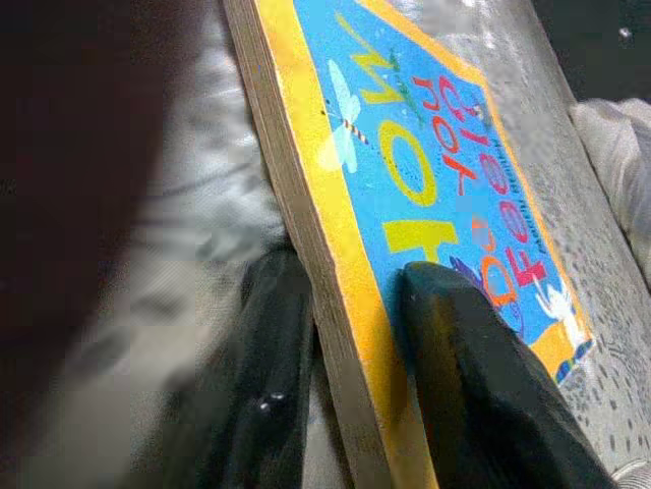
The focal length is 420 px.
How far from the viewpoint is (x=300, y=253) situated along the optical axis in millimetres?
98

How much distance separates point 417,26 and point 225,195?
156mm

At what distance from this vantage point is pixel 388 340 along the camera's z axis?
9.4cm

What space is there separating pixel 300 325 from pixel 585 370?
7.39 inches

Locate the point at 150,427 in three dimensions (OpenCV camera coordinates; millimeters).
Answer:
(-30, 31, 69)

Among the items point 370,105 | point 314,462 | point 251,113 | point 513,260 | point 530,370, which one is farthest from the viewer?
point 513,260

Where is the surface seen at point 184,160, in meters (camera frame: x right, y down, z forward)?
(-0.031, -0.018, 0.091)

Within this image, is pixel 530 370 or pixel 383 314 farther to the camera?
pixel 383 314

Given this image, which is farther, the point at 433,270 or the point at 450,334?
the point at 433,270

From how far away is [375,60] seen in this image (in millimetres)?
148

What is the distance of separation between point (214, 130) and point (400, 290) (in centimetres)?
6.2

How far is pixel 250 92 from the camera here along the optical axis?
4.30 inches

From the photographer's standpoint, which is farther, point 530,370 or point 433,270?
point 433,270

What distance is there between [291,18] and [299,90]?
0.083 ft

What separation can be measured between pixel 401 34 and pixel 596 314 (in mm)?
199

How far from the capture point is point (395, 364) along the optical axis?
0.093m

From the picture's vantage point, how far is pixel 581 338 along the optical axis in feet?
0.683

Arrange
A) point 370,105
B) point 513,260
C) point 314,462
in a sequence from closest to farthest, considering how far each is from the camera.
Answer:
point 314,462 < point 370,105 < point 513,260

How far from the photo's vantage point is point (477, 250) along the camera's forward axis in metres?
0.148

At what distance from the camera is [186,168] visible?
0.090 m

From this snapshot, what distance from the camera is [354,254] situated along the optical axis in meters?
0.098

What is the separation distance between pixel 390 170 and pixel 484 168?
3.30 inches

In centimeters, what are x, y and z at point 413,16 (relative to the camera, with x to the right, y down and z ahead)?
(4.3, -11.0, 20.1)
